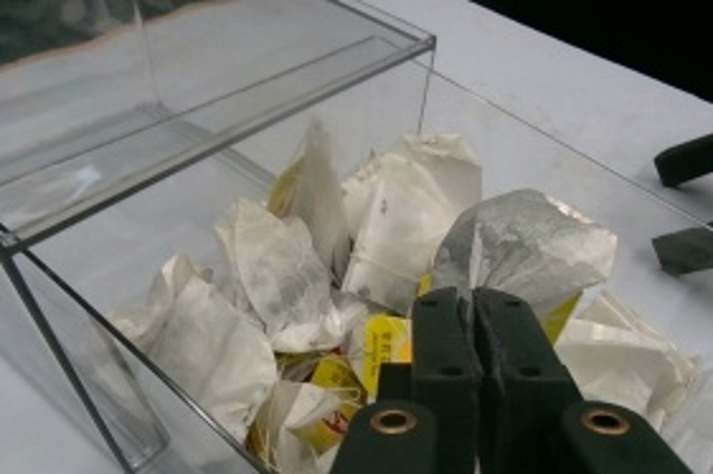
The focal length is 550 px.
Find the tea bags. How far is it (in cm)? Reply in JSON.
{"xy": [293, 277], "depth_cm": 17.6}
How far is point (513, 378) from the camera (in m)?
0.08
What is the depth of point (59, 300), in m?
0.12
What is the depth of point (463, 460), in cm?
7.9
